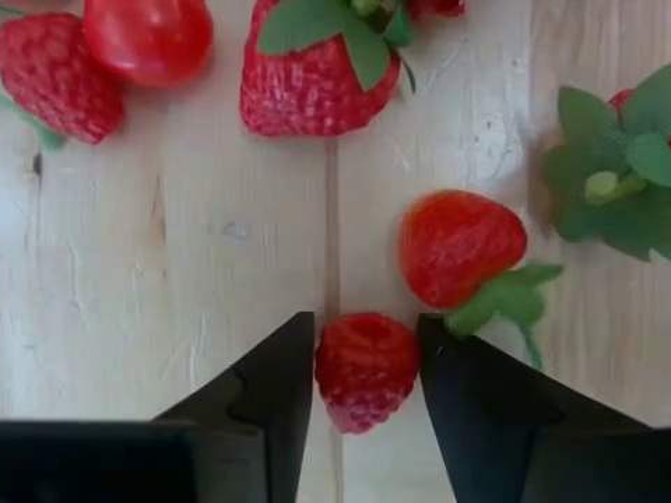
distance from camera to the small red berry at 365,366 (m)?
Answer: 0.096
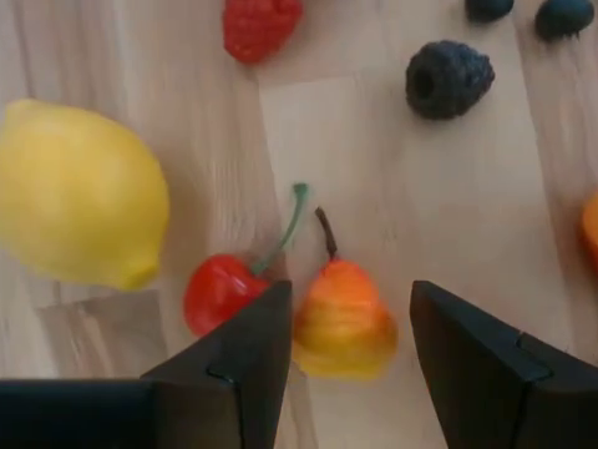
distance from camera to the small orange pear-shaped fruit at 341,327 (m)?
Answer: 0.104
